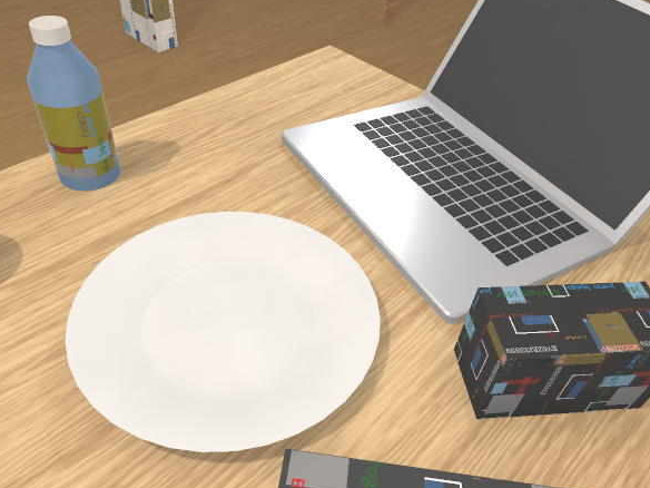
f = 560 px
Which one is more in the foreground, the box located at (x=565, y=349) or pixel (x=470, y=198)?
the box located at (x=565, y=349)

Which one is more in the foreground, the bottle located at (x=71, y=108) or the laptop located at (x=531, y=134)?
the bottle

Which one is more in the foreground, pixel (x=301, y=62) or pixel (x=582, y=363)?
pixel (x=582, y=363)

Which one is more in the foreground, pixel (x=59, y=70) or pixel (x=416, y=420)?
pixel (x=416, y=420)

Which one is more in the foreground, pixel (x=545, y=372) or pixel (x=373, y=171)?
pixel (x=545, y=372)

